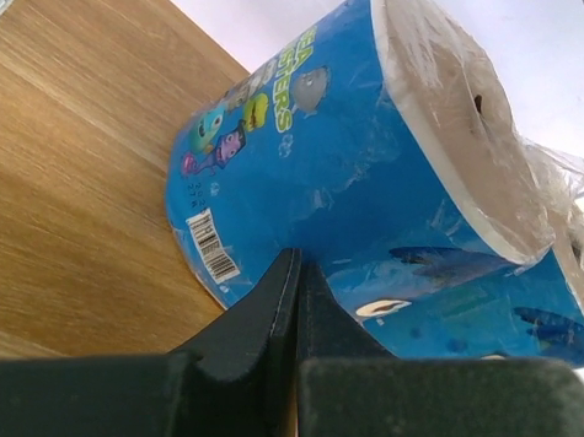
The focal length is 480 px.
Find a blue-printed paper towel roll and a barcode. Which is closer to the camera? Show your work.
Blue-printed paper towel roll: at (369, 141), depth ≈ 12.0 cm
Barcode: at (218, 263), depth ≈ 16.2 cm
Depths: 12.0 < 16.2
Answer: blue-printed paper towel roll
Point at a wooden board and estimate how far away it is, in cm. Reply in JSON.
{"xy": [54, 258], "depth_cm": 13.9}
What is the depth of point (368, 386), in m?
0.033
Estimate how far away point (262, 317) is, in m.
0.097
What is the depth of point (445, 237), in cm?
12.4
